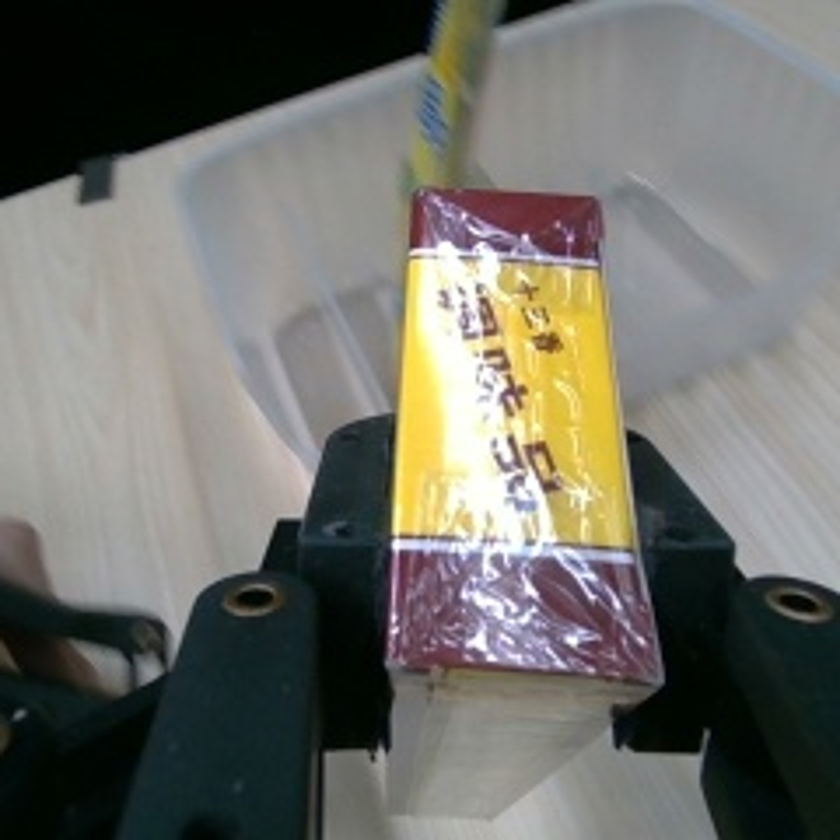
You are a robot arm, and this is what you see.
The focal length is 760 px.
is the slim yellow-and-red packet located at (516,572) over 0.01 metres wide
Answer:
Yep.
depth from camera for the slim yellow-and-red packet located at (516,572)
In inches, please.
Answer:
2.8 inches.
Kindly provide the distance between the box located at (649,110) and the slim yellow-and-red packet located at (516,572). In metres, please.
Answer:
0.350 metres.
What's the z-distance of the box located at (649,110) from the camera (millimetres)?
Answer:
361 millimetres.
